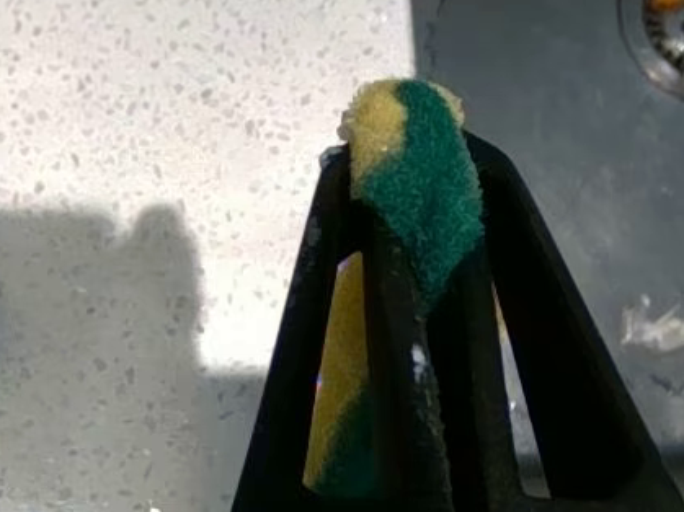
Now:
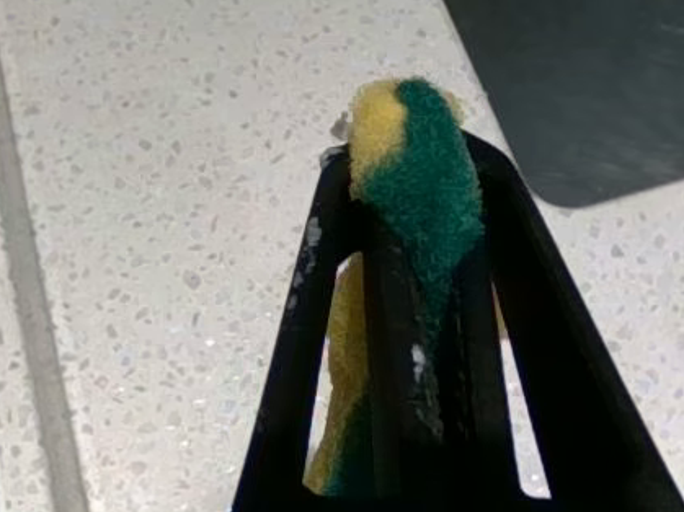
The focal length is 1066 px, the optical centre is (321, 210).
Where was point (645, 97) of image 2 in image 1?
[597, 232]
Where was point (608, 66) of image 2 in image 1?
[573, 189]
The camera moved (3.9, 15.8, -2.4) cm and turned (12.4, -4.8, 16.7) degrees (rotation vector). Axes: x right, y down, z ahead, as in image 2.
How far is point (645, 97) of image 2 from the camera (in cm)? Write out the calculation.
In image 1: (597, 232)
Lens distortion: small
Without the rotation = (597, 232) rotated by (-12.4, 4.8, -16.7) degrees = (729, 369)
Shift in y = 369 − 97 = 272 px
Pixels from centre = 369 − 210 = 159 px
Depth = (focal length × move down − pixels from centre × move ahead) / shift = (1066 × 15.8 − 159 × (-2.4)) / 272 = (16842.8 − (-381.6)) / 272 = 17224.4 / 272 = 63.3 cm
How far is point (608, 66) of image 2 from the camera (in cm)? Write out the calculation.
In image 1: (573, 189)
Lens distortion: small
Without the rotation = (573, 189) rotated by (-12.4, 4.8, -16.7) degrees = (689, 333)
Shift in y = 333 − 66 = 267 px
Pixels from centre = 333 − 210 = 123 px
Depth = (focal length × move down − pixels from centre × move ahead) / shift = (1066 × 15.8 − 123 × (-2.4)) / 267 = (16842.8 − (-295.2)) / 267 = 17138 / 267 = 64.2 cm
